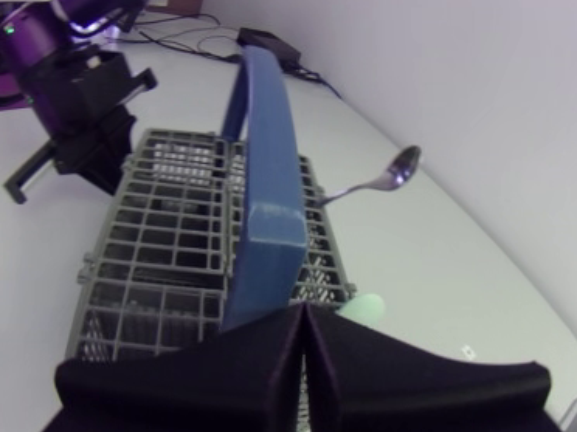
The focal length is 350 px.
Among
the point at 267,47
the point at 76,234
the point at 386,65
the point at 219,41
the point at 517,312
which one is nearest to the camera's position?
the point at 76,234

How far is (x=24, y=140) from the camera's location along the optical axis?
0.394m

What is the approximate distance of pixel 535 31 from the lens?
433mm

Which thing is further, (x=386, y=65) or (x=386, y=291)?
(x=386, y=65)

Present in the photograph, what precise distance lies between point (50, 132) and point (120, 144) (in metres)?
0.061

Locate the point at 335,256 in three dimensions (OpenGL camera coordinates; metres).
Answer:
(0.029, -0.025, -0.216)

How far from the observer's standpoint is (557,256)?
46.1 cm

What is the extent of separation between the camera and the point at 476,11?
52.2cm

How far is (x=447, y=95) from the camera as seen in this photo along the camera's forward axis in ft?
2.037

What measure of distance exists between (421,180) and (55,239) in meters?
0.615

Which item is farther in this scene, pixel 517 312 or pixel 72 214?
pixel 517 312

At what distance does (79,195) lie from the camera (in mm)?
355

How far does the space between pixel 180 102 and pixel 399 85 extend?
0.466m

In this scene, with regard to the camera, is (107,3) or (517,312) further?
(517,312)

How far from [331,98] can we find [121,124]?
70.2cm

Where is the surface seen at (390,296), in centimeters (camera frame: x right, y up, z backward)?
(11.5, -9.2, -38.4)

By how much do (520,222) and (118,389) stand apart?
646 millimetres

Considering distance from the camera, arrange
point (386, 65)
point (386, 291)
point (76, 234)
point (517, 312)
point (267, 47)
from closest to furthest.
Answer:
point (76, 234) < point (386, 291) < point (517, 312) < point (386, 65) < point (267, 47)

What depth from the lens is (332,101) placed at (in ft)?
2.788

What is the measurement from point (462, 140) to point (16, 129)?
2.538 ft

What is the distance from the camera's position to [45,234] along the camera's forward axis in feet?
0.982

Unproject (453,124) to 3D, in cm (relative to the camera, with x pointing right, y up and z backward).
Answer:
(32.1, 18.1, -62.0)

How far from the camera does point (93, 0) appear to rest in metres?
0.174
